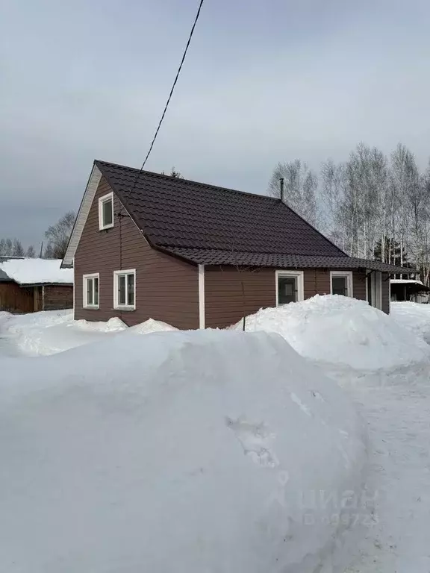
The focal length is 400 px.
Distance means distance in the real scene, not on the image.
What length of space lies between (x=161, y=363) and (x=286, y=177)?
37.8 metres

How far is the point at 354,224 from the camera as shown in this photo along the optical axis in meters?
33.5

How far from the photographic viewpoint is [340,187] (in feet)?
118

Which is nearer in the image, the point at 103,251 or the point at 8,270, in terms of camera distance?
the point at 103,251

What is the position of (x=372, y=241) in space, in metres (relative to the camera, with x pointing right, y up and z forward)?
(12.98, 3.71, 33.12)

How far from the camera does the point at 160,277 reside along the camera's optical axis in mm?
12680

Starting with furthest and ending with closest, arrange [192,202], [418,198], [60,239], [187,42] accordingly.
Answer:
[60,239]
[418,198]
[192,202]
[187,42]

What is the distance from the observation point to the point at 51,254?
2581 inches

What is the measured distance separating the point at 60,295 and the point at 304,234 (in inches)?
654

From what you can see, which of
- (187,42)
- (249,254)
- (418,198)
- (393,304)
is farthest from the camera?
(418,198)

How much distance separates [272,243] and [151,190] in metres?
5.07

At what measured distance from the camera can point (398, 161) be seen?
3438 cm

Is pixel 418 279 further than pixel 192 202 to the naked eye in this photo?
Yes

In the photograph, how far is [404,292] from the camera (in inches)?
1431

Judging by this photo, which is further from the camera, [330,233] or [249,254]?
[330,233]

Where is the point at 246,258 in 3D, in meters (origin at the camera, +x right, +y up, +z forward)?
(0.97, 0.86, 12.34)

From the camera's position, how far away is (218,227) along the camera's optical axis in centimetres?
1491

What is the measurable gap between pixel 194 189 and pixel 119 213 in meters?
3.77

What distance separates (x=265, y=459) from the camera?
10.1 ft

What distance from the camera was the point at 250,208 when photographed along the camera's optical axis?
59.0ft

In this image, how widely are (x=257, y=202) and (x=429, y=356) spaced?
11.9 metres

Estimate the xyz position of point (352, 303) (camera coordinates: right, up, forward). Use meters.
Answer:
(3.58, -0.44, 10.48)

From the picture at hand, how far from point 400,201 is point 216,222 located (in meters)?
24.5
